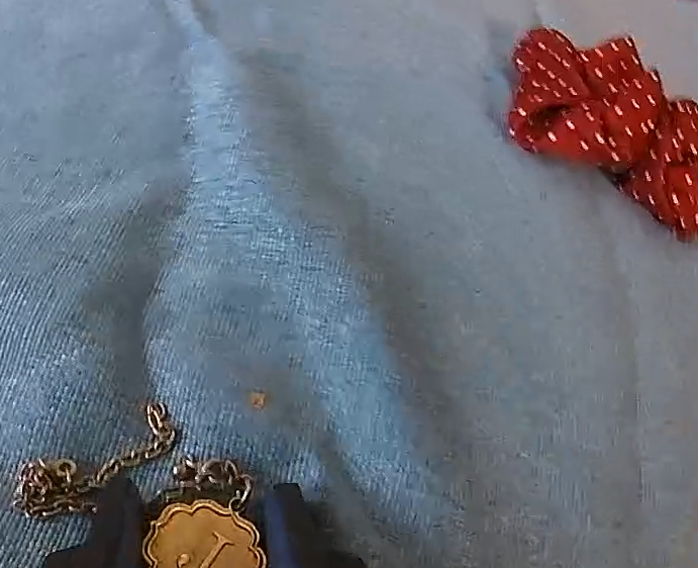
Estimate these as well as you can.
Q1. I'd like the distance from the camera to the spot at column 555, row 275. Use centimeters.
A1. It's about 18.6 centimeters away.

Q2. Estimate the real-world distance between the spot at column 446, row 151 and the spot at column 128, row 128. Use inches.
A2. About 4.2 inches apart.

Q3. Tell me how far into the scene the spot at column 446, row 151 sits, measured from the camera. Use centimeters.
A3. I'd say 21.0 centimeters.

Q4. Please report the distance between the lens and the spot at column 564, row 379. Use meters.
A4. Roughly 0.165 meters from the viewpoint.

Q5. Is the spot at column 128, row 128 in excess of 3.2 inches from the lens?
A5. Yes

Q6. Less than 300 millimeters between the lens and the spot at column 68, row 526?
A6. Yes

